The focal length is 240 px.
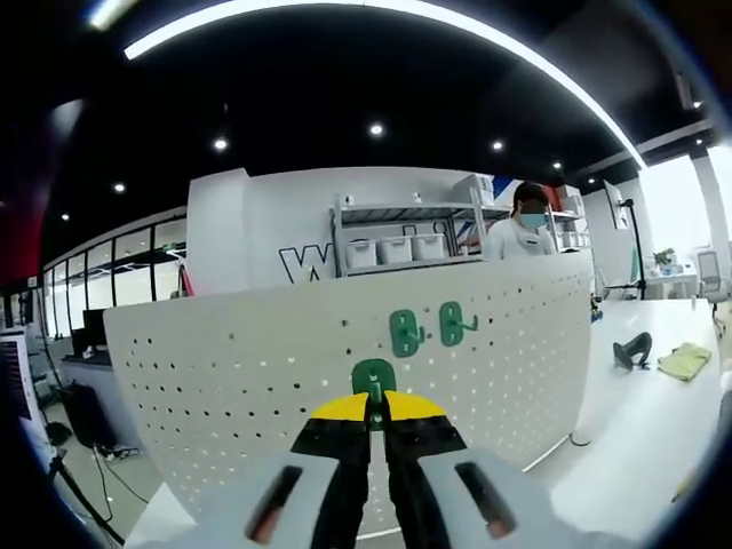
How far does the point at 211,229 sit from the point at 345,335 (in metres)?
2.586

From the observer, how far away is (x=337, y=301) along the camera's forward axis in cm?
20.4

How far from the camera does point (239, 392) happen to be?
181 mm

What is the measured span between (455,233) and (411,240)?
1.021 meters

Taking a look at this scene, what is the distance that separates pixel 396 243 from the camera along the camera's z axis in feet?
7.167

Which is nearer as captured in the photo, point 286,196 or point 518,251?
point 518,251

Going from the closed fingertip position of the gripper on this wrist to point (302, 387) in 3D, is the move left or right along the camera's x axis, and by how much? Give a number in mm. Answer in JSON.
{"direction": "left", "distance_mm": 59}

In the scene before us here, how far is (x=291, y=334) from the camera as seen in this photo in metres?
0.195

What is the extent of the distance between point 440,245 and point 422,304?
2142mm

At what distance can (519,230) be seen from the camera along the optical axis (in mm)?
1305

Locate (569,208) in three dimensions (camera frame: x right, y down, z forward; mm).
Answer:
(3756, -1358, 3304)

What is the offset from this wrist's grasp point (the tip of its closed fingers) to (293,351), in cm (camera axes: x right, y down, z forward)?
(-6.5, 1.1, 7.0)

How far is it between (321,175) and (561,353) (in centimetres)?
288.2

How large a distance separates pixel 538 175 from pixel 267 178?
451.0 cm

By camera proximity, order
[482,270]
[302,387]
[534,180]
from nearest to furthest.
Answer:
[302,387] < [482,270] < [534,180]

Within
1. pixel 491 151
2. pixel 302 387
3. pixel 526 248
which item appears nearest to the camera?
pixel 302 387

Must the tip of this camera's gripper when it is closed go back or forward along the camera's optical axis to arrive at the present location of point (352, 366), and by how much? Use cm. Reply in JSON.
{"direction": "forward", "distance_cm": 8.0}

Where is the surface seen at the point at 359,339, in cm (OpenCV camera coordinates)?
(-1.0, 5.2, 20.7)

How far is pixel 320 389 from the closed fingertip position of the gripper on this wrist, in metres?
0.097

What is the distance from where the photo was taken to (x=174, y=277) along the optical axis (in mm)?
2530

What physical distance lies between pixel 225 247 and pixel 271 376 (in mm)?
2431

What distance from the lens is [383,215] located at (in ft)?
8.028

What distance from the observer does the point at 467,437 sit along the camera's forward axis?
0.753 feet

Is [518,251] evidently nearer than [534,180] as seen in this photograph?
Yes

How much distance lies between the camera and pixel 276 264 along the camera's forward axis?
2.481 meters

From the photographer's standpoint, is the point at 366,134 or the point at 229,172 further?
the point at 366,134

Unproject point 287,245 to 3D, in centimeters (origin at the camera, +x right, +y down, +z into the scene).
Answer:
(-91.9, -38.1, 252.0)
